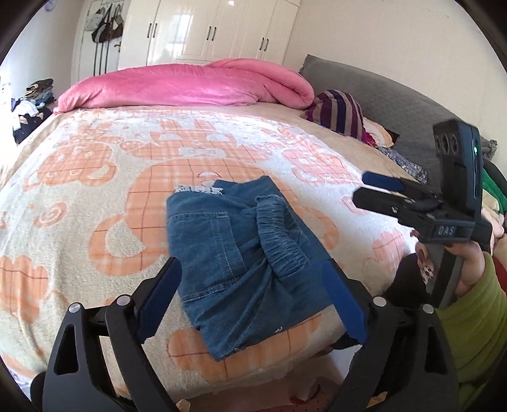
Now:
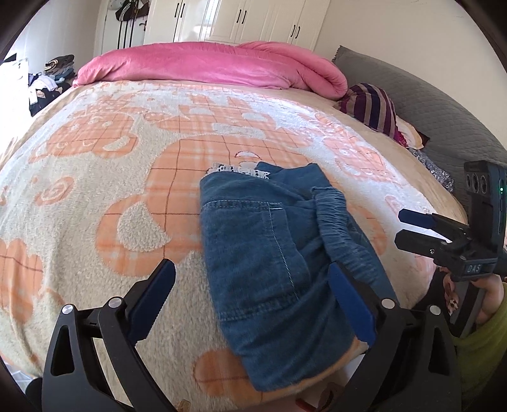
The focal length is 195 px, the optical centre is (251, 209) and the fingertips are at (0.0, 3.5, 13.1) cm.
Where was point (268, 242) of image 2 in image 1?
[214, 242]
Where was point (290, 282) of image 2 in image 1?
[228, 269]
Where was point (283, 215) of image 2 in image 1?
[227, 222]
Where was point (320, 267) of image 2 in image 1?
[257, 258]
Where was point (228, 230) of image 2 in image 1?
[185, 236]
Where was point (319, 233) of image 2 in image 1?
[257, 232]
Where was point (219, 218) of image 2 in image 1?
[179, 227]
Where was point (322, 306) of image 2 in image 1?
[257, 288]
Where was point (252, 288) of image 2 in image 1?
[202, 276]
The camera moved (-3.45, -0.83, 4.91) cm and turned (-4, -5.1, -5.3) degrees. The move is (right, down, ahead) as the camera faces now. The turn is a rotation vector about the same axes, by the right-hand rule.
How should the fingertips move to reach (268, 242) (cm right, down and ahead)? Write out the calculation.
In image 1: (214, 242)
Lens distortion: small
Without the rotation = (214, 242) rotated by (4, 5.1, 5.3) degrees = (230, 225)
Parallax in x = 230 - 268 = -38 px
Pixels from centre = 230 - 251 = -21 px
Depth = (focal length * move right - pixels from centre * move ahead) / parallax = (195 * (-3.45) - (-21) * 4.91) / (-38) = (-672.75 - (-103.11)) / (-38) = -569.64 / (-38) = 15.0 cm
Right of the camera = (x - centre x) * depth / focal length = (268 - 251) * 15.0 / 195 = 1.3 cm
Down from the camera = (y - centre y) * depth / focal length = (242 - 209) * 15.0 / 195 = 2.5 cm
From the fingertips = (right, down, depth) - fingertips = (1.3, 2.5, 15.0) - (0.0, 3.5, 13.1) = (1.3, -1.0, 1.9) cm
If I closed now, would that point be between the fingertips? no
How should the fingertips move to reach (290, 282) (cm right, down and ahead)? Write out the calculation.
In image 1: (228, 269)
Lens distortion: too large to triangulate
Depth by eye ≈ 12.1 cm
Right of the camera ≈ 2.5 cm
Down from the camera ≈ 4.9 cm
From the fingertips = (right, down, depth) - fingertips = (2.5, 4.9, 12.1) - (0.0, 3.5, 13.1) = (2.5, 1.4, -1.0) cm
If I closed now, would that point be between the fingertips? maybe
